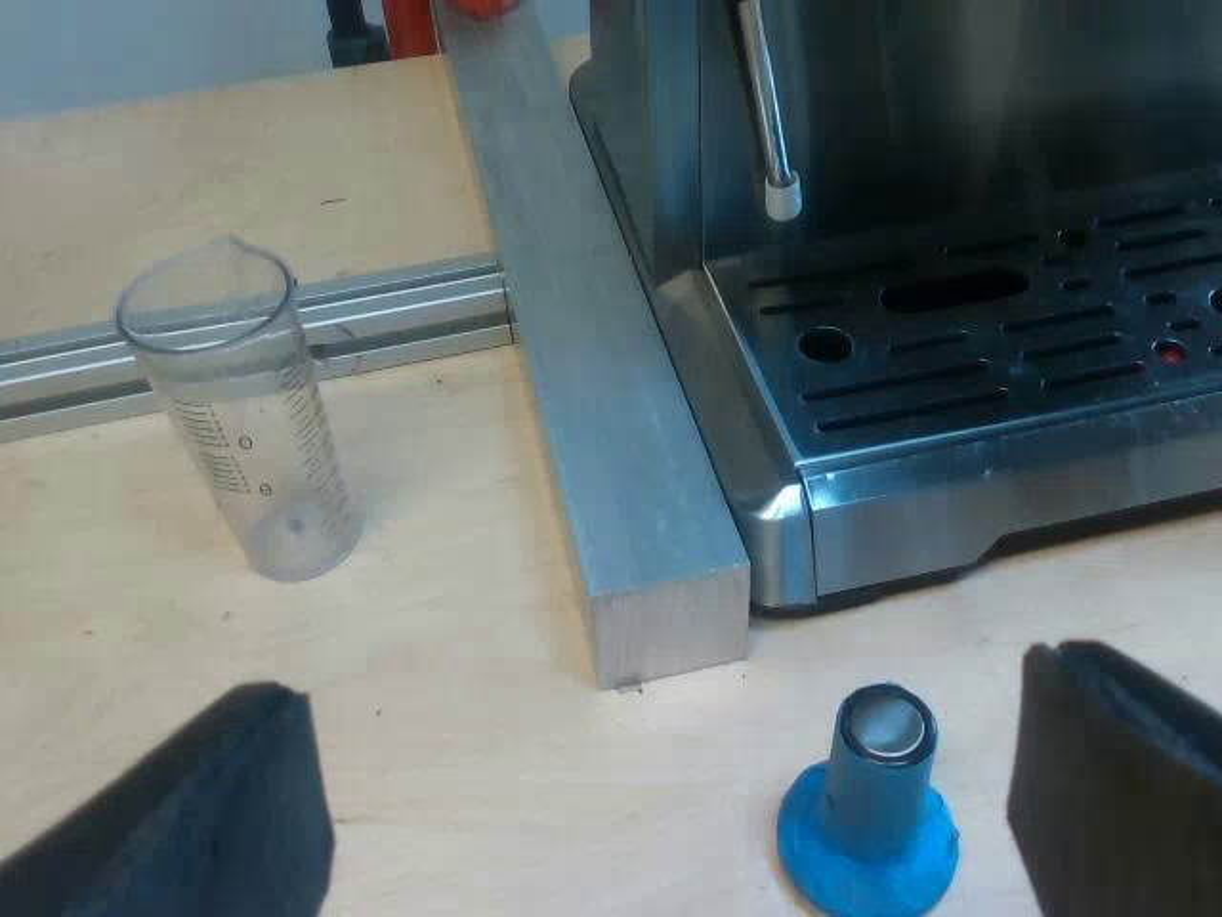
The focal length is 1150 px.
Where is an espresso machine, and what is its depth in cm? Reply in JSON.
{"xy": [923, 228], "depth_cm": 44.8}
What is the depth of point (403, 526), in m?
0.434
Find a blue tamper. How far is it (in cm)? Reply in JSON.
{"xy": [867, 839], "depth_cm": 30.6}
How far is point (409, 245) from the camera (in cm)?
55.9
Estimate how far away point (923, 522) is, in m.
0.371
